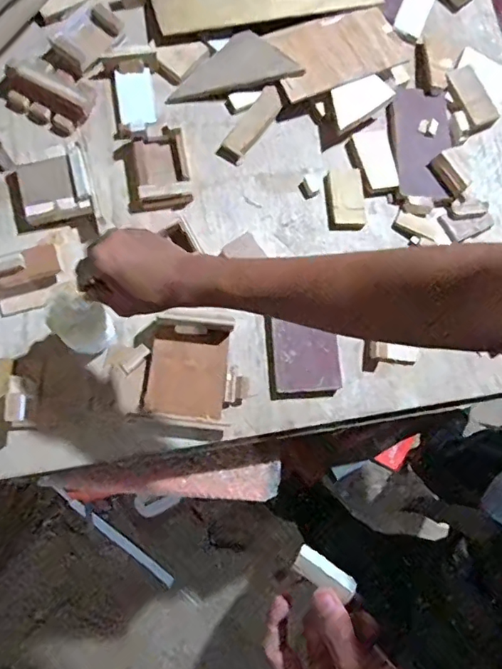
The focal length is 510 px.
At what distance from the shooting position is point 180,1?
81.0cm

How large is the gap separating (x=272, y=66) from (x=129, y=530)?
1.13 meters

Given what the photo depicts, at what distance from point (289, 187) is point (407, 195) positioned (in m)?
0.18

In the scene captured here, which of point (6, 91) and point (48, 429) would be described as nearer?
point (48, 429)

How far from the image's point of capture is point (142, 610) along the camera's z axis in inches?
51.96

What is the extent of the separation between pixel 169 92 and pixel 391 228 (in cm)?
40.3

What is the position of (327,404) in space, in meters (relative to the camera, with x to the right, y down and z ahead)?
(0.109, 0.099, 0.728)

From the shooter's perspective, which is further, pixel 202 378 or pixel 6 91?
pixel 6 91

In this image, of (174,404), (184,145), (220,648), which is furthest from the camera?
(220,648)

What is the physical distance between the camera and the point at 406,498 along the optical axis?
1.39 metres

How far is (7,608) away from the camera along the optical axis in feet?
4.26

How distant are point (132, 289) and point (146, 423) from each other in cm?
24.3

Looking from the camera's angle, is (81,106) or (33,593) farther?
(33,593)

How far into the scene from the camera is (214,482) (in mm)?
764

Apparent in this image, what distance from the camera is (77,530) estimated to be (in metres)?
1.33

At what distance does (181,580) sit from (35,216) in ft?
3.33

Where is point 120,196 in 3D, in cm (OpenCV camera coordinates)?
(-19.0, -20.2, 74.8)

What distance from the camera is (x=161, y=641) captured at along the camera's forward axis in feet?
4.28

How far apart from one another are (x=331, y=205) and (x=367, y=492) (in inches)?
36.26

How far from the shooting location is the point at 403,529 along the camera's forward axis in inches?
54.24

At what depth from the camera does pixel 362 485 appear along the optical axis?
4.663 feet

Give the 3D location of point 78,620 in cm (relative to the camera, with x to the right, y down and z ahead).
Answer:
(-43.7, 72.7, 131.7)

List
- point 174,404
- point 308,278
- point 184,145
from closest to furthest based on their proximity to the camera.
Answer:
point 308,278 < point 174,404 < point 184,145
